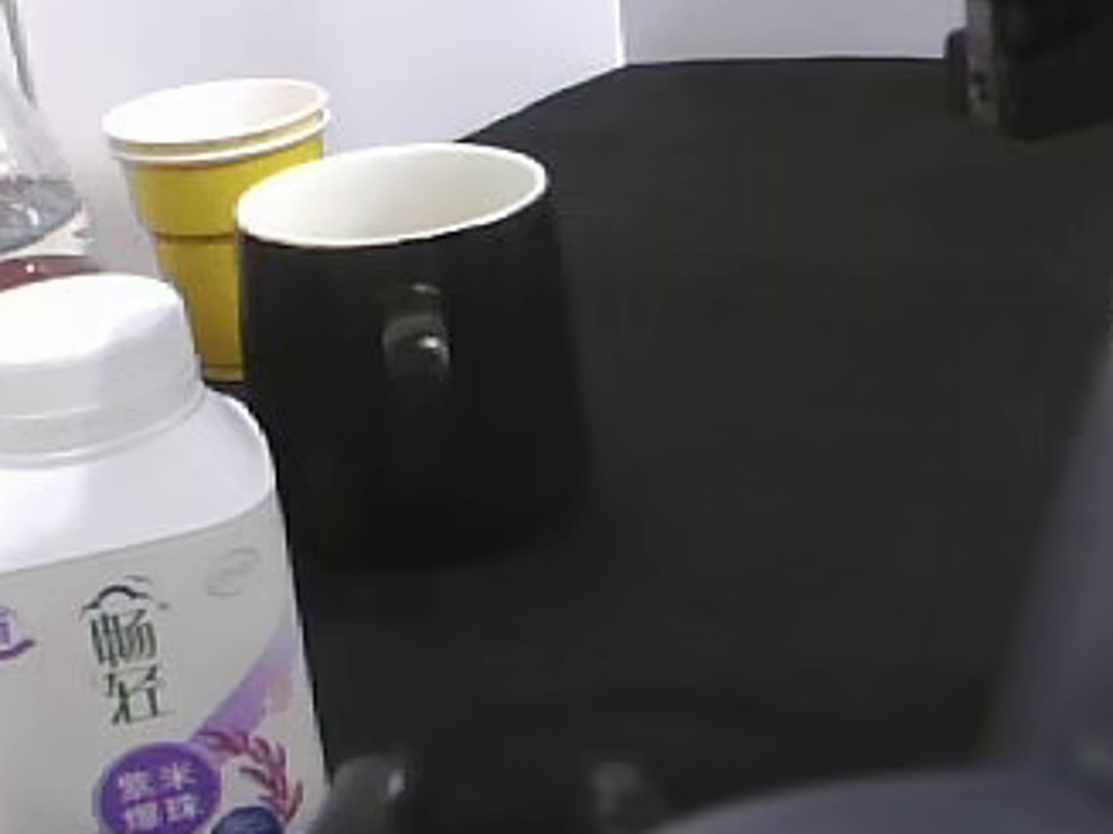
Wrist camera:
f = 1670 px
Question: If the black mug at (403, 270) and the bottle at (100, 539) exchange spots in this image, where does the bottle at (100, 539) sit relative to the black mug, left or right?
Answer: right

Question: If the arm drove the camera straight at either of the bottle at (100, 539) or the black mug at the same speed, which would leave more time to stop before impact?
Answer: the black mug

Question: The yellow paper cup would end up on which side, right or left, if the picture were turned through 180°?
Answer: right

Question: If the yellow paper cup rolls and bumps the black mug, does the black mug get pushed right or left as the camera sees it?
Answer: right

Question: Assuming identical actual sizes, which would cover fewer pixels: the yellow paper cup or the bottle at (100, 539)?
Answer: the yellow paper cup

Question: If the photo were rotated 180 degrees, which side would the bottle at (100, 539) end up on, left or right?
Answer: right

